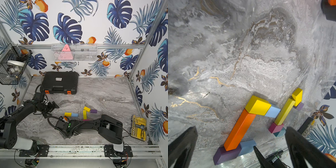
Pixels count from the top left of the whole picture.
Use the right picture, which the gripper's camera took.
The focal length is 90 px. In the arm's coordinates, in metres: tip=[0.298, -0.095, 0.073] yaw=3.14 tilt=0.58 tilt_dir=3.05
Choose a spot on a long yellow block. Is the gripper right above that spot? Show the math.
Long yellow block: at (284, 112)
Spot straight below the gripper: (218, 97)
Gap right in the image ≈ 0.192 m
Gap up in the image ≈ -0.137 m
Image right, in the arm's axes = (cos(yaw), sin(yaw)) = (cos(3.14), sin(3.14)) = (-1.000, 0.002)
Image up, in the arm's axes = (-sin(yaw), cos(yaw)) = (-0.002, -1.000)
Move = gap right × image right + gap up × image up = 0.192 × (-1.000, 0.002) + (-0.137) × (-0.002, -1.000) = (-0.192, 0.137) m
New position = tip + move = (0.298, -0.095) + (-0.192, 0.137) = (0.106, 0.042) m
Length of the move = √((-0.192)² + 0.137²) = 0.236 m
Lined up (within 0.02 m)? 0.236 ≥ 0.02, so no
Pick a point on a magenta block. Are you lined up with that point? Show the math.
Magenta block: at (276, 127)
Spot straight below the gripper: (218, 97)
Gap right in the image ≈ 0.163 m
Gap up in the image ≈ -0.184 m
Image right, in the arm's axes = (cos(yaw), sin(yaw)) = (cos(3.14), sin(3.14)) = (-1.000, 0.002)
Image up, in the arm's axes = (-sin(yaw), cos(yaw)) = (-0.002, -1.000)
Move = gap right × image right + gap up × image up = 0.163 × (-1.000, 0.002) + (-0.184) × (-0.002, -1.000) = (-0.163, 0.184) m
New position = tip + move = (0.298, -0.095) + (-0.163, 0.184) = (0.135, 0.089) m
Length of the move = √((-0.163)² + 0.184²) = 0.246 m
Lined up (within 0.02 m)? 0.246 ≥ 0.02, so no
